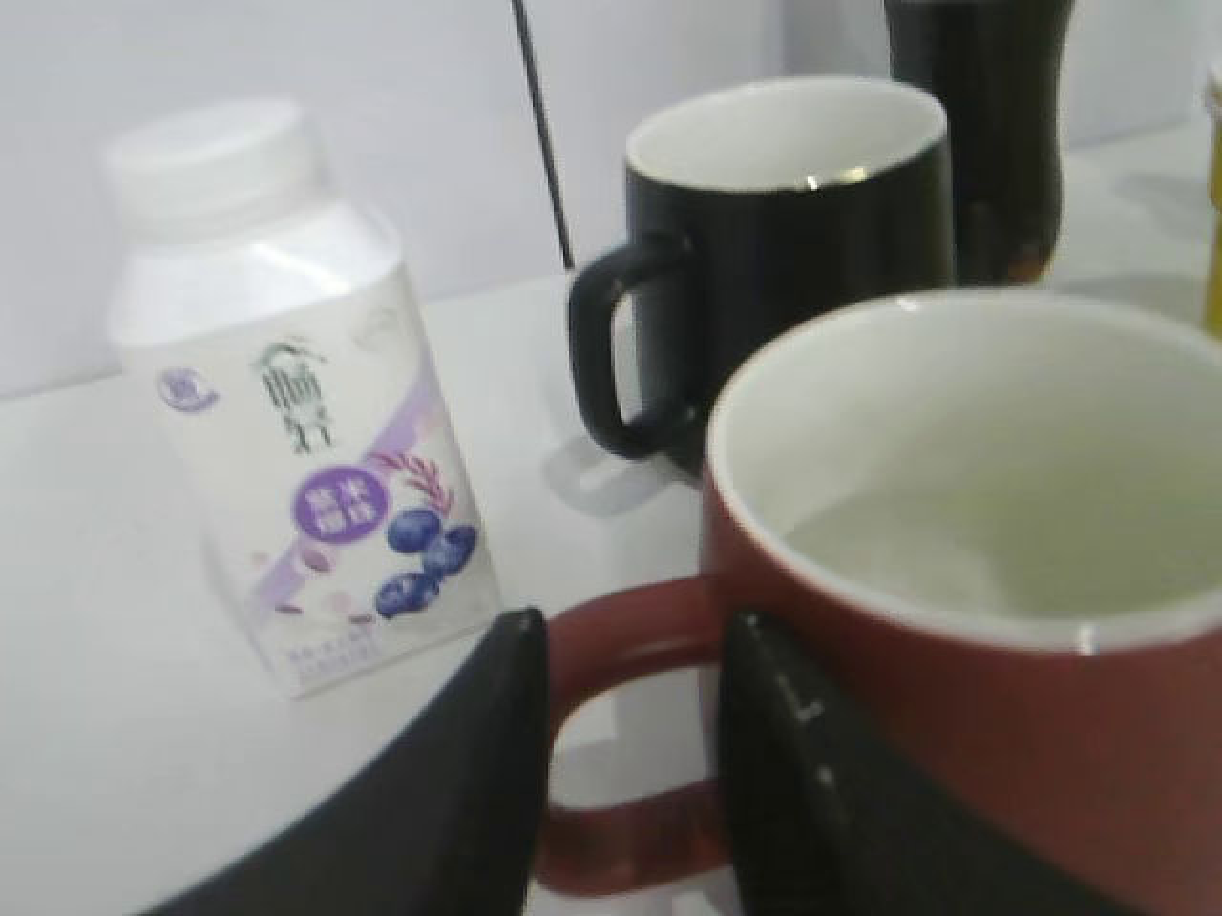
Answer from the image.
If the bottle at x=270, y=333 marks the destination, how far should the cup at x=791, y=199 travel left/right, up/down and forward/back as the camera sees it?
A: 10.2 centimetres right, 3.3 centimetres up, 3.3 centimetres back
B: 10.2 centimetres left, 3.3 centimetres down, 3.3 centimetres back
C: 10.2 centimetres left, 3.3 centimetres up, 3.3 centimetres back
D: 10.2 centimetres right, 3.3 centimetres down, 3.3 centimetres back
B: 10.2 centimetres left, 3.3 centimetres down, 3.3 centimetres back
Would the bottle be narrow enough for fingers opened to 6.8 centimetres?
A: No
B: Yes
B: Yes
